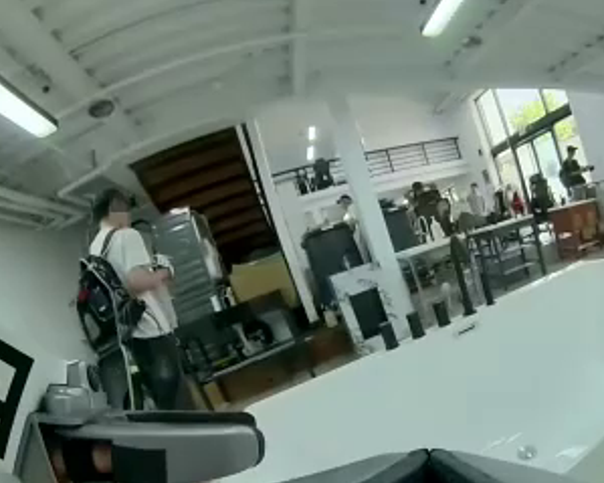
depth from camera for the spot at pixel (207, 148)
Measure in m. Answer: 4.000
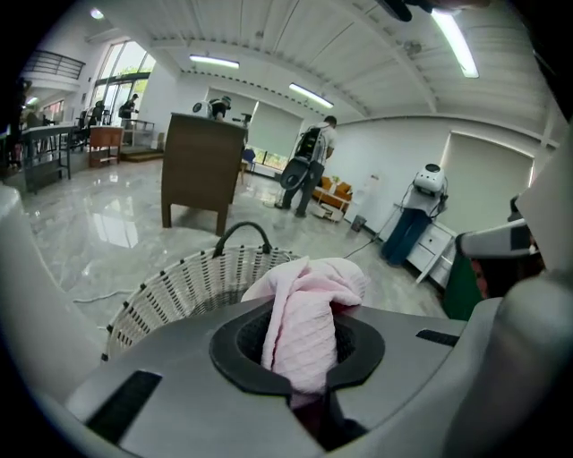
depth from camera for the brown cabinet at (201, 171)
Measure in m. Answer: 0.688
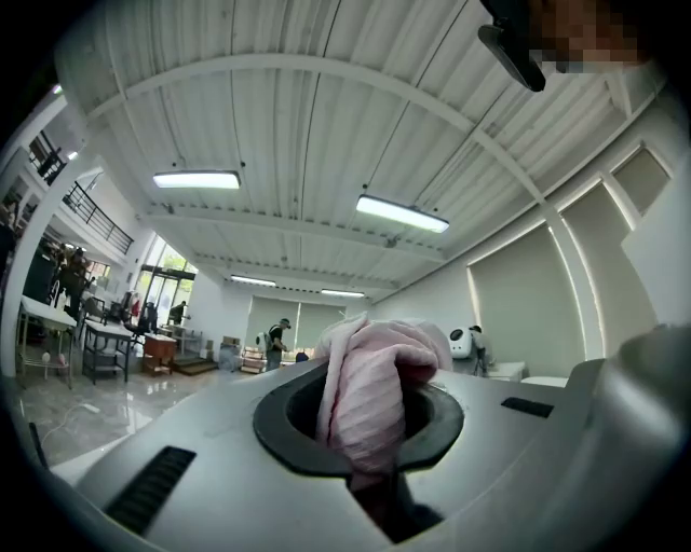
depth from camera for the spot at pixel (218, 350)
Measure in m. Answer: 3.612
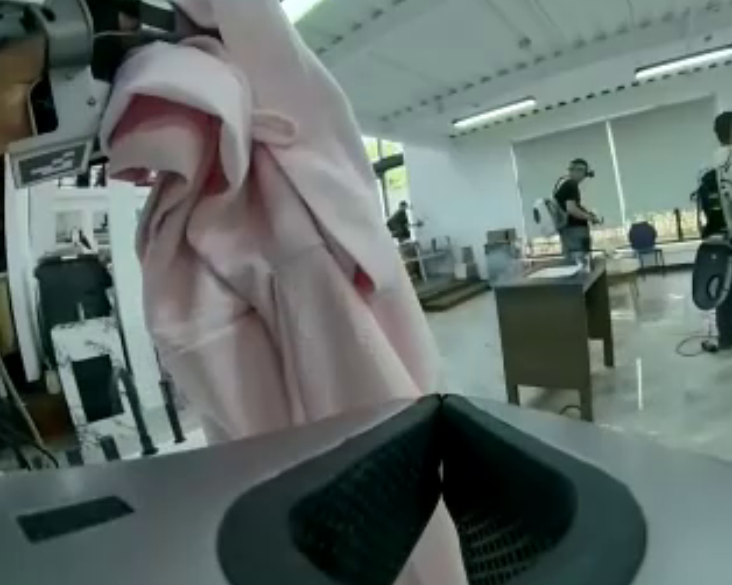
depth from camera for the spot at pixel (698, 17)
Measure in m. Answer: 1.777
